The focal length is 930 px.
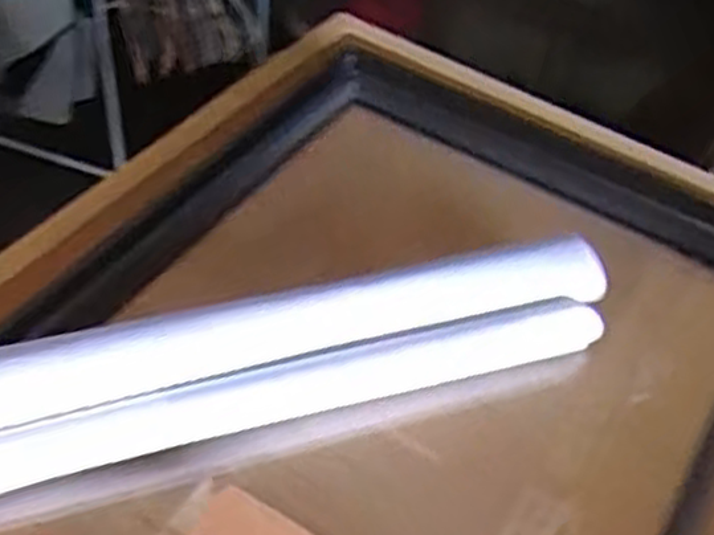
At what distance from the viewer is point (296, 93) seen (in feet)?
3.350

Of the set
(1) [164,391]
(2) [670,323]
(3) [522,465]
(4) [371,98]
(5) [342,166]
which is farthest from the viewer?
(3) [522,465]

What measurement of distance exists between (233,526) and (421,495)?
4.826 feet

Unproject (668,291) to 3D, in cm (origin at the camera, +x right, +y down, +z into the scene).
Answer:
(57.0, 4.5, 170.0)

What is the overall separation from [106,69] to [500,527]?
124.1 centimetres

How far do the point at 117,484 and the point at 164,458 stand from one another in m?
0.040

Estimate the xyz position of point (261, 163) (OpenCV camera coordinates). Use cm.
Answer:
(-9.4, -10.3, 91.6)

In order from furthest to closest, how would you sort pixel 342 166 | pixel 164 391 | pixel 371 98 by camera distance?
1. pixel 371 98
2. pixel 342 166
3. pixel 164 391

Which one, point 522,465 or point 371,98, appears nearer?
point 371,98

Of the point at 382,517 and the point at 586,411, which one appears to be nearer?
the point at 586,411

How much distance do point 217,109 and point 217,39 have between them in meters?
0.768

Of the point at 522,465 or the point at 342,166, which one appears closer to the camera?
the point at 342,166

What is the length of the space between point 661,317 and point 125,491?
4.139 ft

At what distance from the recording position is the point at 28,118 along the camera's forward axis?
1.735m

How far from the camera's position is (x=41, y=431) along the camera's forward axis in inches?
26.35

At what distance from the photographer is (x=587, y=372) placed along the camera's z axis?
1.853 m

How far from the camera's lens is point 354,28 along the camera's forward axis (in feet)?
3.621

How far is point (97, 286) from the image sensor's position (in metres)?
0.781

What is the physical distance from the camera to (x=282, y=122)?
97.4cm

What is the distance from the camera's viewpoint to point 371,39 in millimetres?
1079

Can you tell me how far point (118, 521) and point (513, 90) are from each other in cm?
64.1

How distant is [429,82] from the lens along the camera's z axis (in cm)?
108.1

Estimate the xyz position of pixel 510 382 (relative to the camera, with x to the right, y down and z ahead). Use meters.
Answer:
(0.131, 0.098, 0.790)
